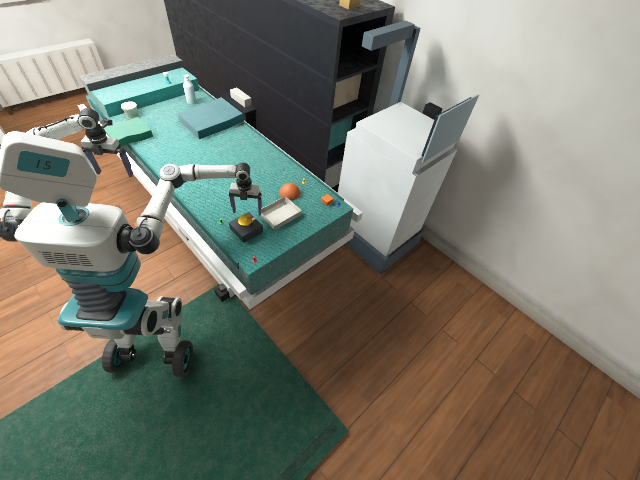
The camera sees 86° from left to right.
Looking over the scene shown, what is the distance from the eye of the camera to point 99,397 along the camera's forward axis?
1957 millimetres

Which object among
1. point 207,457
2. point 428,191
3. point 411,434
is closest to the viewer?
point 207,457

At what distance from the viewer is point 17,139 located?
1.012m

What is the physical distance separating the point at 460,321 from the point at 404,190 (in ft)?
3.562

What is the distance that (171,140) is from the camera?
7.113ft

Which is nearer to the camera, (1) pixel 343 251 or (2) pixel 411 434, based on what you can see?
(2) pixel 411 434

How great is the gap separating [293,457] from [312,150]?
205.4cm

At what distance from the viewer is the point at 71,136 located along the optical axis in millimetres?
3479

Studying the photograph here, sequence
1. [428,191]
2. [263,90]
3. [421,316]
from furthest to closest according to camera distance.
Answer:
[263,90] > [421,316] > [428,191]

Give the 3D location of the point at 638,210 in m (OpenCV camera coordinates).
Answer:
(1.647, -0.153, 1.779)

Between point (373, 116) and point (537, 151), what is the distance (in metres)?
0.981

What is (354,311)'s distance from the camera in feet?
8.082

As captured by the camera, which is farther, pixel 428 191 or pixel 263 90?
pixel 263 90

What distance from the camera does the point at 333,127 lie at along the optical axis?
2.648 meters

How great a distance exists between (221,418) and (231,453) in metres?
0.188

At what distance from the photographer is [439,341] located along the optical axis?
2.367m

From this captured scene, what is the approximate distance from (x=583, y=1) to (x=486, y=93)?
1.885 feet

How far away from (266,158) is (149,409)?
160.1cm

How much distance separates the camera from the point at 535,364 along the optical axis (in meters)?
2.316

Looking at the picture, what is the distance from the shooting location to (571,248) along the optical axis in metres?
2.126

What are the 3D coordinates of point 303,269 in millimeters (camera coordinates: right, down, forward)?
(-91, 163, 1895)

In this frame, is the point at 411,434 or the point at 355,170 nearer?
the point at 411,434

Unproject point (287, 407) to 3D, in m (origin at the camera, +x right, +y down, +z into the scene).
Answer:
(-0.189, 0.975, 2.002)
